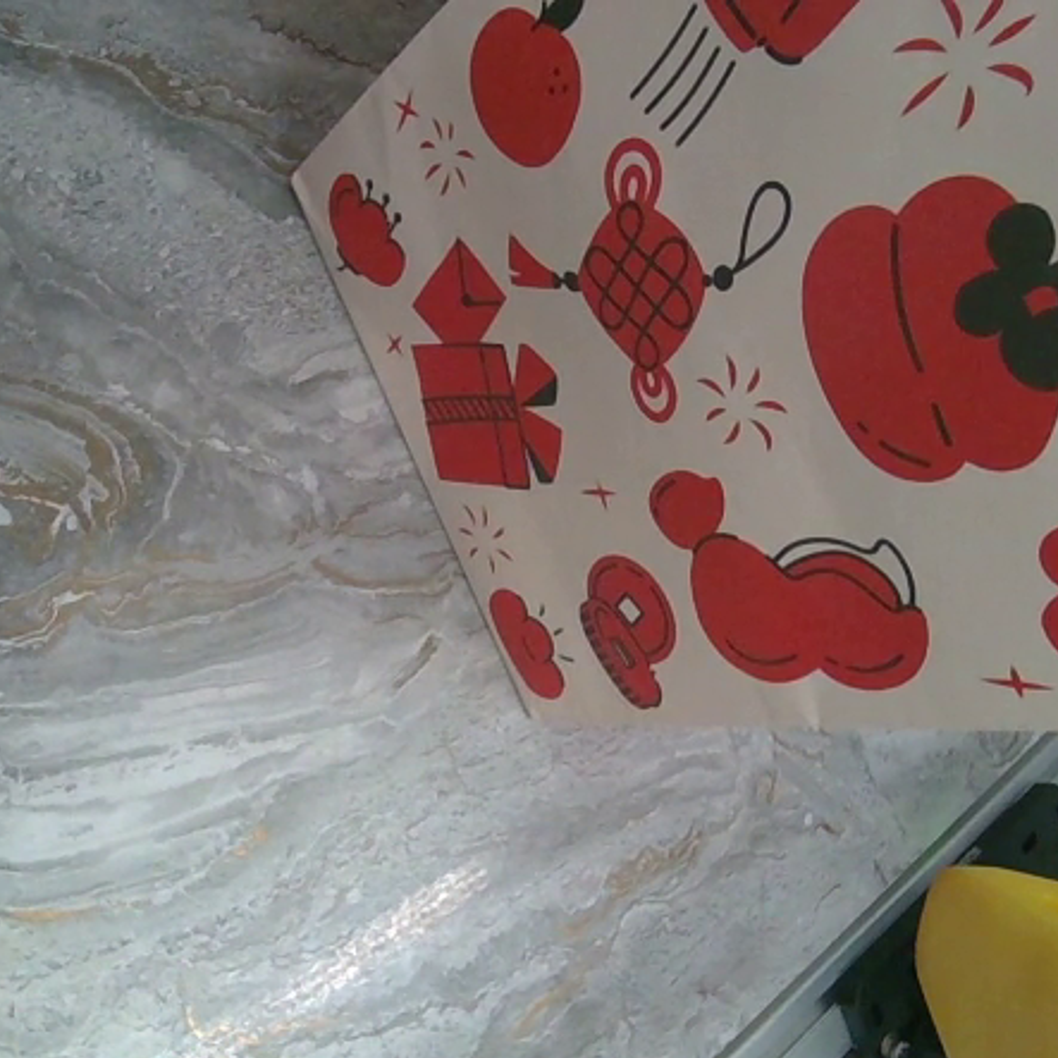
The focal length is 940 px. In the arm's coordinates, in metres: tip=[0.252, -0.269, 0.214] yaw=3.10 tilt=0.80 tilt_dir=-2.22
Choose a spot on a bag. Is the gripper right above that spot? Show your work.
Bag: at (779, 361)
Where the gripper would land: (84, 810)
Error right in the picture ≈ 0.114 m
Error up in the picture ≈ 0.102 m
Picture right, in the arm's axes = (cos(yaw), sin(yaw)) = (cos(3.10), sin(3.10)) = (-0.999, 0.042)
Picture up, in the arm's axes = (-sin(yaw), cos(yaw)) = (-0.042, -0.999)
Move = error right × picture right + error up × picture up = 0.114 × (-0.999, 0.042) + 0.102 × (-0.042, -0.999) = (-0.118, -0.097) m
Target = tip + move = (0.252, -0.269) + (-0.118, -0.097) = (0.134, -0.366) m
Distance to move = √((-0.118)² + (-0.097)²) = 0.153 m
Lined up (within 0.02 m)? 0.153 ≥ 0.02, so no
